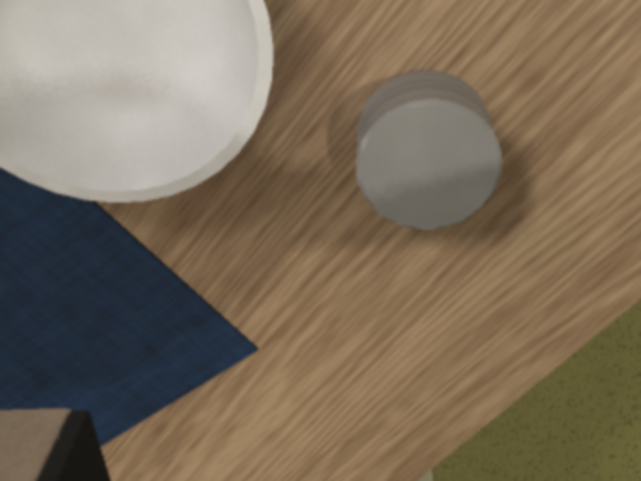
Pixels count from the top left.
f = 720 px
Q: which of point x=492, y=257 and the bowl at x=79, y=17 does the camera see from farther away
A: point x=492, y=257
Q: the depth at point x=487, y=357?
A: approx. 22.4 centimetres
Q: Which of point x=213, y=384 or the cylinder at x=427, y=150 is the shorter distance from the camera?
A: the cylinder at x=427, y=150
